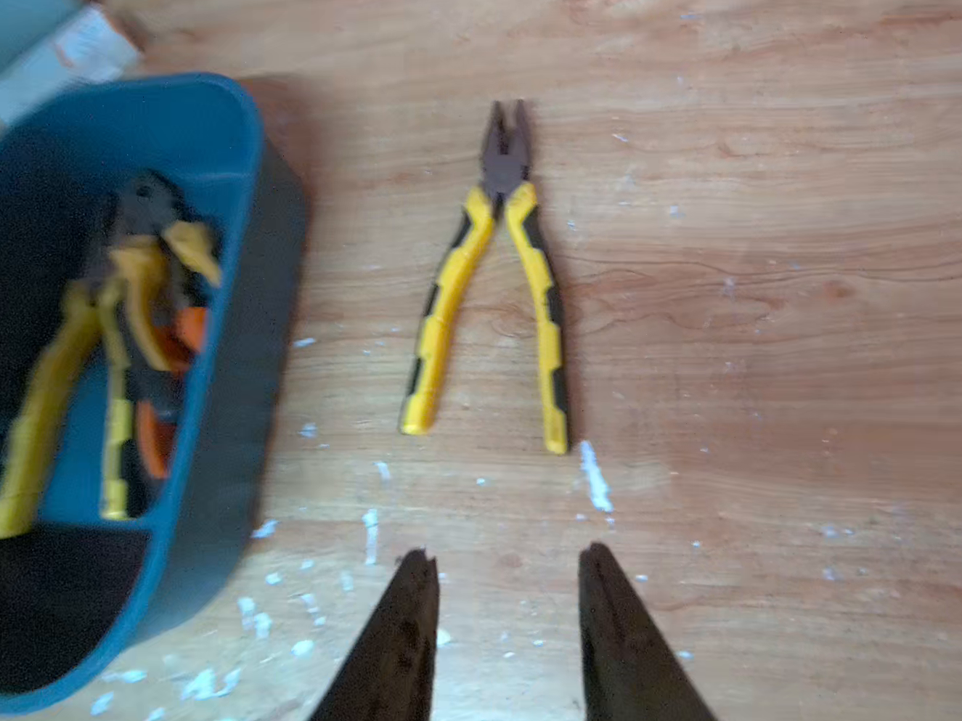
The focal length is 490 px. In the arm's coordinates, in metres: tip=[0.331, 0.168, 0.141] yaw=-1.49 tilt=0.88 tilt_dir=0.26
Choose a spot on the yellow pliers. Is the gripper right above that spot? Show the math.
Yellow pliers: pixel (507, 194)
Spot straight below the gripper: (570, 544)
Error right in the picture ≈ -0.023 m
Error up in the picture ≈ 0.149 m
Picture right, in the arm's axes = (cos(yaw), sin(yaw)) = (cos(-1.49), sin(-1.49)) = (0.081, -0.997)
Picture up, in the arm's axes = (-sin(yaw), cos(yaw)) = (0.997, 0.081)
Move = error right · picture right + error up · picture up = -0.023 · (0.081, -0.997) + 0.149 · (0.997, 0.081) = (0.147, 0.035) m
Target = tip + move = (0.331, 0.168) + (0.147, 0.035) = (0.478, 0.203) m
Distance to move = √(0.147² + 0.035²) = 0.151 m
Lined up (within 0.02 m)? 0.151 ≥ 0.02, so no
